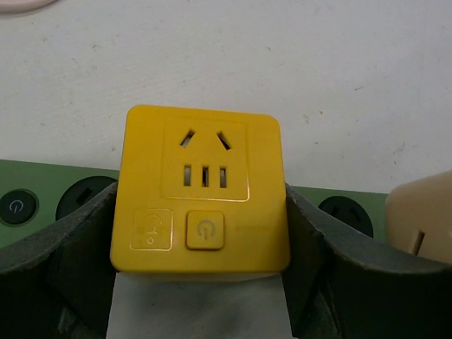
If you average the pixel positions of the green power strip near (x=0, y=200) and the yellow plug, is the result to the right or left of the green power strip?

right

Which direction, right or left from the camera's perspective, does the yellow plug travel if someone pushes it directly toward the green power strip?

left

